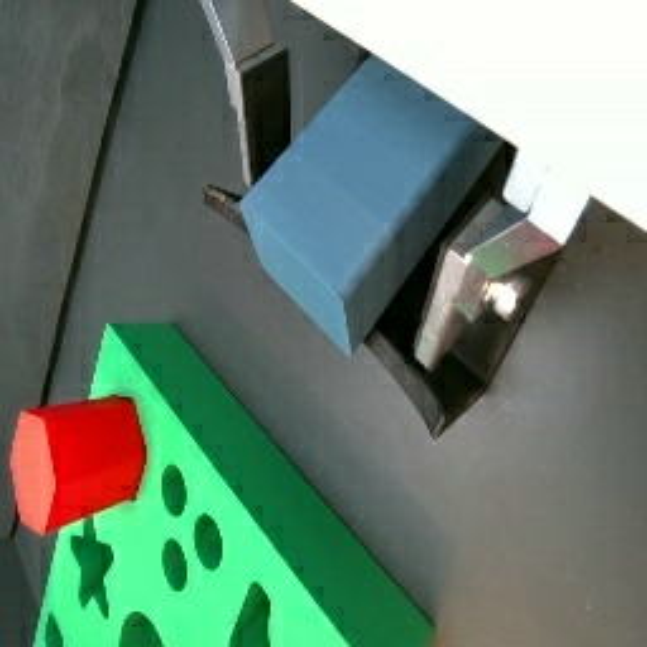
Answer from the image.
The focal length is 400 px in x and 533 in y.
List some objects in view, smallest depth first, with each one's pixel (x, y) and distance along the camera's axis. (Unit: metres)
green shape sorter board: [223, 542]; 0.201 m
red hexagonal block: [74, 461]; 0.203 m

